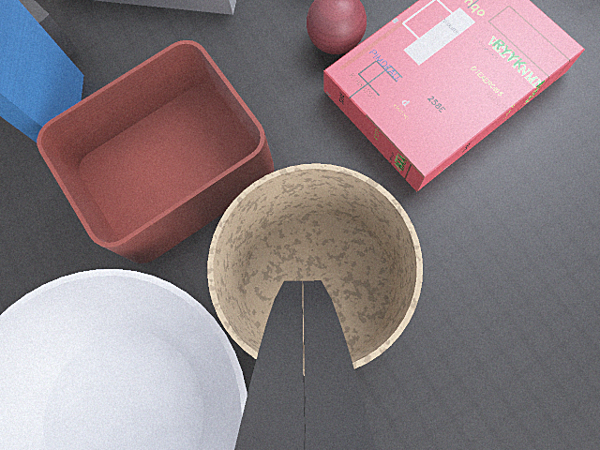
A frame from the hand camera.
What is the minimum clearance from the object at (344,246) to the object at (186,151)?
approx. 2 centimeters
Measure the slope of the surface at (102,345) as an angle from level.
approx. 0°
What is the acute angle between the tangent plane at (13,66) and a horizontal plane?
approx. 90°
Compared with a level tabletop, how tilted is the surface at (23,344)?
approx. 53°
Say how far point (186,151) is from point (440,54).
approx. 17 centimeters
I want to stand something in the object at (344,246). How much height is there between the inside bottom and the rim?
approx. 6 centimeters
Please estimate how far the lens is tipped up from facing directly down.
approx. 15°
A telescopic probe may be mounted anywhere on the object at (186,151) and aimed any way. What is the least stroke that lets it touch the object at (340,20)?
approx. 7 centimeters
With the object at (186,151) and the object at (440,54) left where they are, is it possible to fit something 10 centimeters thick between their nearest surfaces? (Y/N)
N
